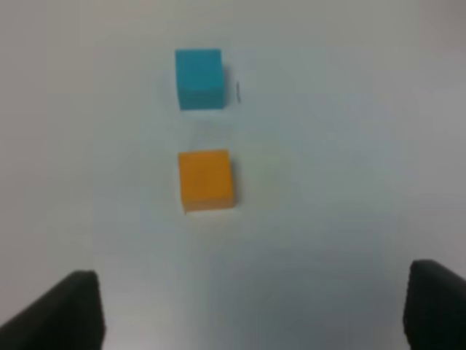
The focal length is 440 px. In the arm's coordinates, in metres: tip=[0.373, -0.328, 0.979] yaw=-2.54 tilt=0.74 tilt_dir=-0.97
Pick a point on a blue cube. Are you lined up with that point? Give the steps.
Blue cube: at (198, 77)
Spot straight below the gripper: (235, 322)
Error right in the image ~ -0.031 m
Error up in the image ~ 0.195 m
Image right, in the arm's axes = (cos(yaw), sin(yaw)) = (cos(-2.54), sin(-2.54)) = (-0.824, -0.566)
Image up, in the arm's axes = (-sin(yaw), cos(yaw)) = (0.566, -0.824)
Move = error right * image right + error up * image up = -0.031 * (-0.824, -0.566) + 0.195 * (0.566, -0.824) = (0.136, -0.143) m
New position = tip + move = (0.373, -0.328) + (0.136, -0.143) = (0.509, -0.471) m
Distance to move = sqrt(0.136**2 + (-0.143)**2) = 0.197 m
Lined up (within 0.02 m)? 0.197 >= 0.02, so no
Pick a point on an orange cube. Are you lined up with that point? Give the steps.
Orange cube: at (205, 180)
Spot straight below the gripper: (235, 322)
Error right in the image ~ -0.024 m
Error up in the image ~ 0.104 m
Image right, in the arm's axes = (cos(yaw), sin(yaw)) = (cos(-2.54), sin(-2.54)) = (-0.824, -0.566)
Image up, in the arm's axes = (-sin(yaw), cos(yaw)) = (0.566, -0.824)
Move = error right * image right + error up * image up = -0.024 * (-0.824, -0.566) + 0.104 * (0.566, -0.824) = (0.079, -0.072) m
New position = tip + move = (0.373, -0.328) + (0.079, -0.072) = (0.452, -0.400) m
Distance to move = sqrt(0.079**2 + (-0.072)**2) = 0.107 m
Lined up (within 0.02 m)? 0.107 >= 0.02, so no
